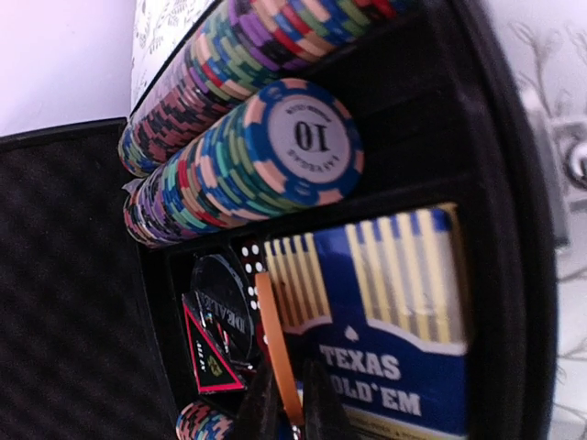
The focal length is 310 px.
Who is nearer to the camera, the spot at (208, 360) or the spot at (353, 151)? The spot at (353, 151).
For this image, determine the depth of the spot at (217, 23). 9 cm.
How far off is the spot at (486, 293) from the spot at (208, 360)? 14 cm.
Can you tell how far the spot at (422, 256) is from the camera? 6 cm.
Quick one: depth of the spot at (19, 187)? 16 cm.
